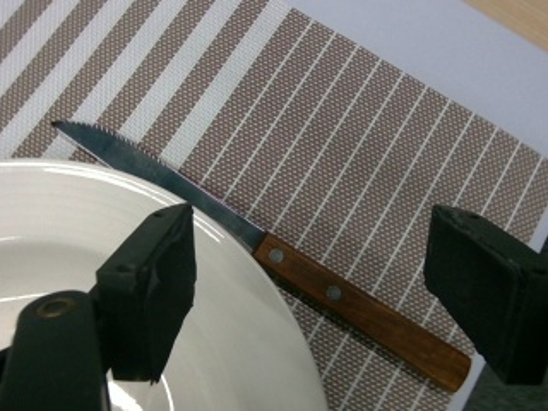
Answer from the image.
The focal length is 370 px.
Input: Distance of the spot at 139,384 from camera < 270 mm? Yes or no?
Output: Yes
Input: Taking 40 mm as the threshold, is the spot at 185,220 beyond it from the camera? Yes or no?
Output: Yes
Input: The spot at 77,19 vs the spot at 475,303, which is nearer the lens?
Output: The spot at 475,303
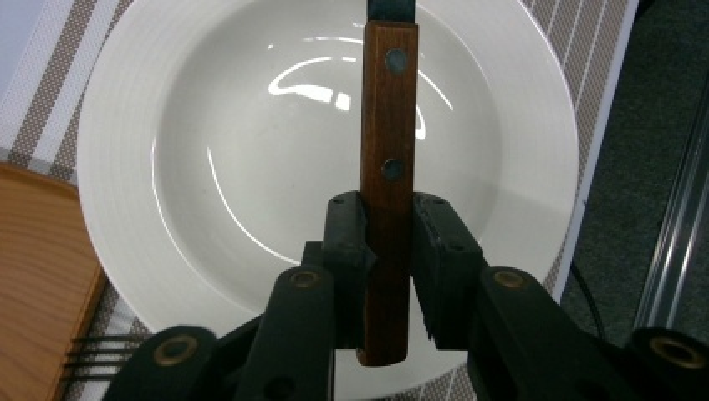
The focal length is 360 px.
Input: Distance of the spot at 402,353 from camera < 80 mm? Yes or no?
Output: No
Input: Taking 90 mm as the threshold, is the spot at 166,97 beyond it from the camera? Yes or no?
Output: Yes
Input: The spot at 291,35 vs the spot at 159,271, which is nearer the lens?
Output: The spot at 159,271
